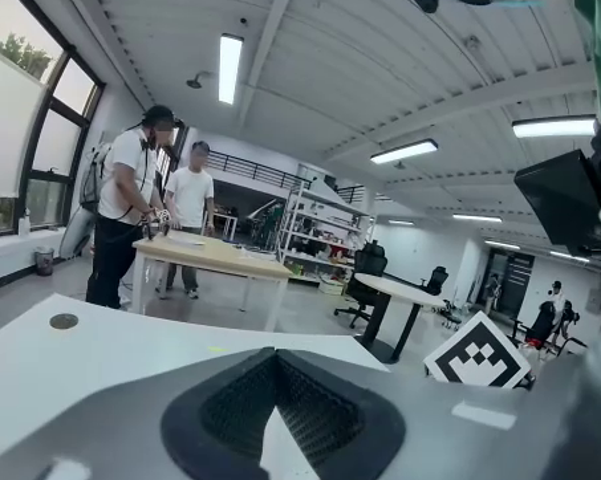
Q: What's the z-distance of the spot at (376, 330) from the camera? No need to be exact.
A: About 2.1 m
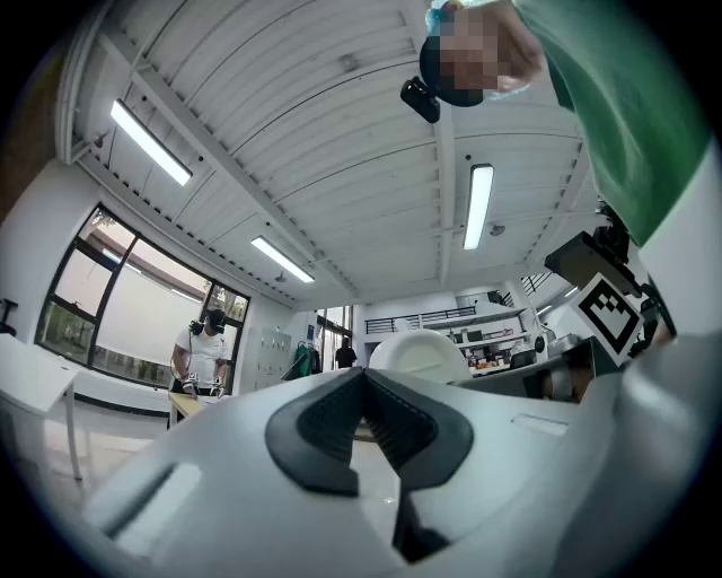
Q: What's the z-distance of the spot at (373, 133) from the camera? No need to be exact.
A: About 1.2 m
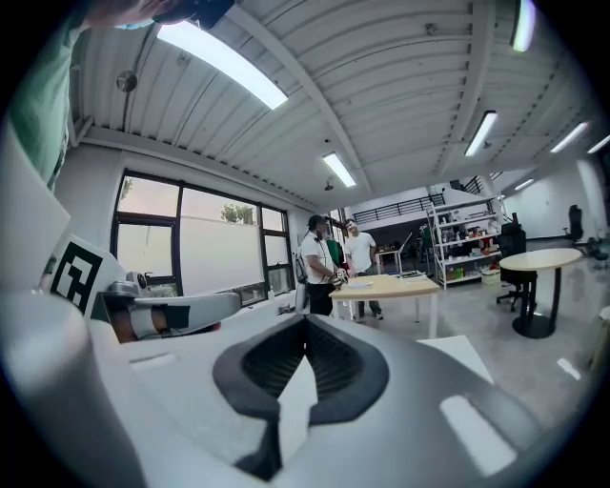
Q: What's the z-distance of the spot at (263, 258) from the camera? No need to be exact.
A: About 3.0 m
